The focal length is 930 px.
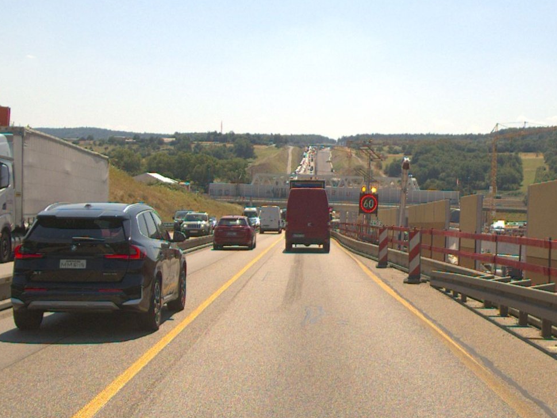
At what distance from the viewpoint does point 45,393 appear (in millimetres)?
7977

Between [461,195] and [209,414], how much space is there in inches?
1661

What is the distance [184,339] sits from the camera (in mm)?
11380

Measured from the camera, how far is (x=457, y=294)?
1828 centimetres

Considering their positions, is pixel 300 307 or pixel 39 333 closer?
pixel 39 333

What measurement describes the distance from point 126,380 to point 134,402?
1.07m

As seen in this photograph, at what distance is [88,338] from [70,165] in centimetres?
2500

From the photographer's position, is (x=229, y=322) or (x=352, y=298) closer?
(x=229, y=322)

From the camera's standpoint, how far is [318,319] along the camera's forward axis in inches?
531

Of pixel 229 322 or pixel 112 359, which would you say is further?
pixel 229 322

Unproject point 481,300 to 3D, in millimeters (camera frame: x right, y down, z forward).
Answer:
(3760, 1619, 17001)

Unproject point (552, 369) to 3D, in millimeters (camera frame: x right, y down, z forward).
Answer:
(2770, 1554, 9267)

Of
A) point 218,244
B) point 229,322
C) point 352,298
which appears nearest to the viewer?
point 229,322

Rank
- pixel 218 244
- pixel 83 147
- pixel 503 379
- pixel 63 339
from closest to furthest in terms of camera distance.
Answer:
pixel 503 379 < pixel 63 339 < pixel 83 147 < pixel 218 244

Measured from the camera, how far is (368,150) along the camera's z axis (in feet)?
221

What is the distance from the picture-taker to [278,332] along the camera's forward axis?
12.1 meters

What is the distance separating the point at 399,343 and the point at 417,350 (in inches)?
21.7

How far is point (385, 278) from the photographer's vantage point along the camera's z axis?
74.3ft

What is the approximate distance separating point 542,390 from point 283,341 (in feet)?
12.5

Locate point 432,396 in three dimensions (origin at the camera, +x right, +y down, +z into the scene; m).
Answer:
(1.31, 1.52, 7.83)

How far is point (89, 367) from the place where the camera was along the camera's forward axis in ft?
30.9

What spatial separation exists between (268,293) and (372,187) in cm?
4956

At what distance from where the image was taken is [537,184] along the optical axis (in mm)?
32405
